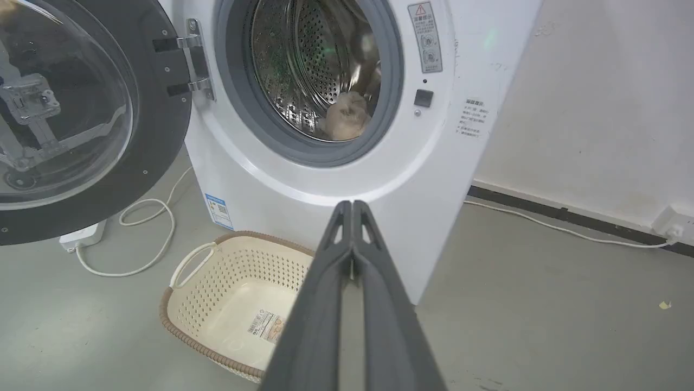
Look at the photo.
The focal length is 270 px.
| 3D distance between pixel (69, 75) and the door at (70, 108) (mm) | 42 |
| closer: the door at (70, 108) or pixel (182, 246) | door at (70, 108) |
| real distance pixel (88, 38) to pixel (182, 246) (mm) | 577 |
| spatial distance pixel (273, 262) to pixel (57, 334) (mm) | 493 |
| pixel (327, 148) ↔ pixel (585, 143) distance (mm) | 777 |
